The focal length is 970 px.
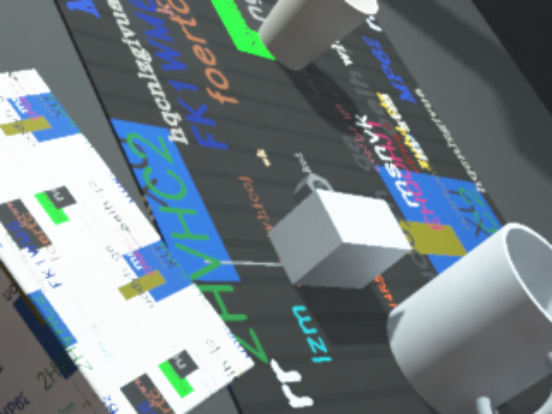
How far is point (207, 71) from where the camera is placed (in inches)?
26.88

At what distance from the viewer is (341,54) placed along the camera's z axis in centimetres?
87.4

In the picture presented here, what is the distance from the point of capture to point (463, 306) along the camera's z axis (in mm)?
588

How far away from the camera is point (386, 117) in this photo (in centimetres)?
85.2

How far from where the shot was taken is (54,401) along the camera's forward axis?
1.192 ft

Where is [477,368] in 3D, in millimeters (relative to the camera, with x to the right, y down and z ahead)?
(120, 97, 588)

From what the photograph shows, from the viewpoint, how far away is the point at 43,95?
442mm

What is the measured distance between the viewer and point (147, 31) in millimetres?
659

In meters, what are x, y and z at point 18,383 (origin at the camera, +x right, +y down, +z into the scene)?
(-0.100, 0.069, 0.371)

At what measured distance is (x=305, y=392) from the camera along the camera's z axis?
1.737 ft

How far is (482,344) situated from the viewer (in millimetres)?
581
